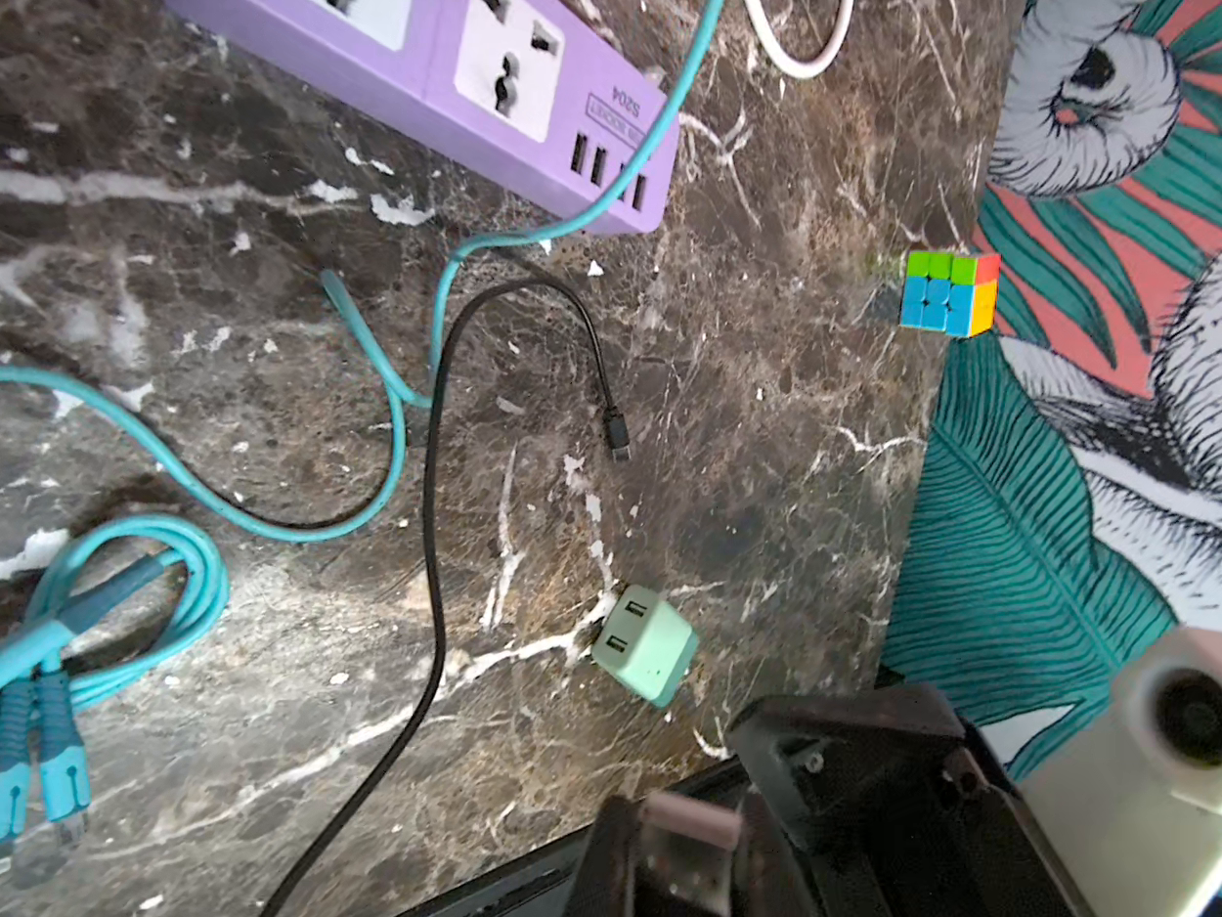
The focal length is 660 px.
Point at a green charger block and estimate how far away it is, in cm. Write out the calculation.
Pixel: (646, 637)
Opposite edges: (607, 617), (686, 669)
Size in the image = √((686 − 607)² + (669 − 617)²) = 95 px
Real size ≈ 4.7 cm
Depth = focal length × real size / size in the image = 660 × 4.7 / 95 = 32.7 cm
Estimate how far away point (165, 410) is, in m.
0.17
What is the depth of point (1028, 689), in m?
0.64
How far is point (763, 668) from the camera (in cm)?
45.9
